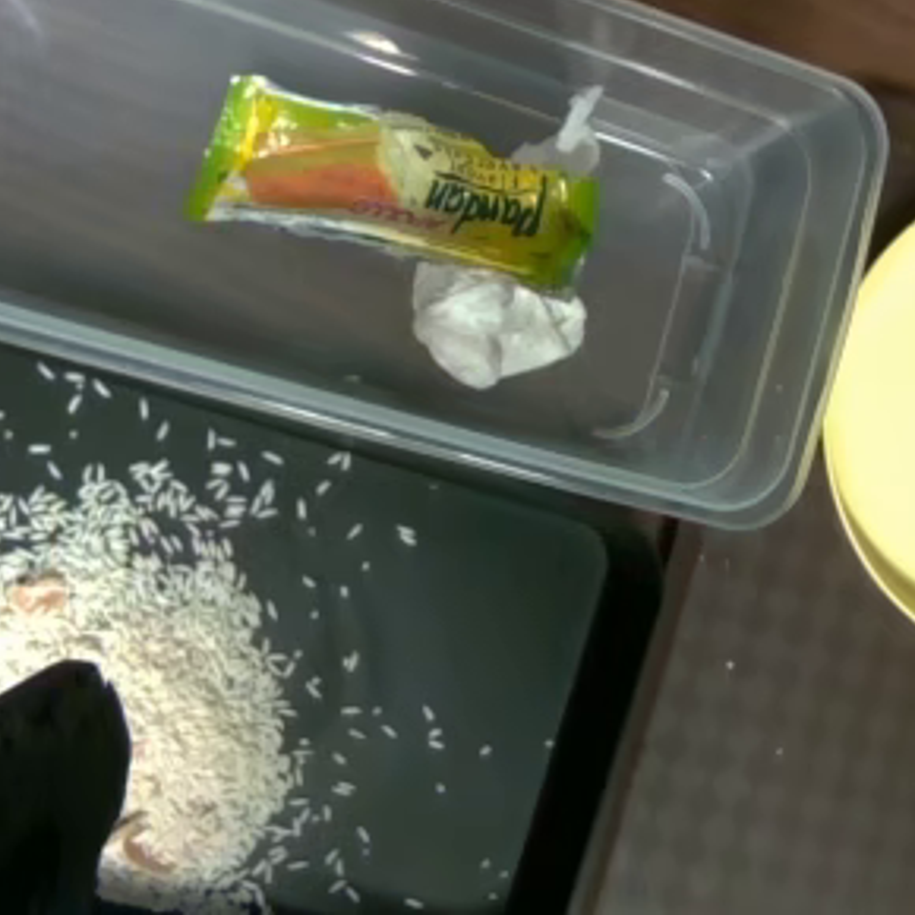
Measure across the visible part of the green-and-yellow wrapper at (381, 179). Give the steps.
True span: about 13.3 cm
Edges: (209, 144), (595, 223)
Span in pixels = sqrt((595 - 209)^2 + (223 - 144)^2) = 394 px
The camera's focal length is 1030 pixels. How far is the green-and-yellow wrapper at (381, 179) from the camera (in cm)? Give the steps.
Depth = focal length * true span / span in pixels = 1030 * 13.3 / 394 = 34.8 cm
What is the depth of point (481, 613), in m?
0.371
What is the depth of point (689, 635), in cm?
38.2
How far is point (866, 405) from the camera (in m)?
0.397
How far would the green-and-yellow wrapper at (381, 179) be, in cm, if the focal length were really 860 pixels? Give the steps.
Depth = focal length * true span / span in pixels = 860 * 13.3 / 394 = 29.0 cm
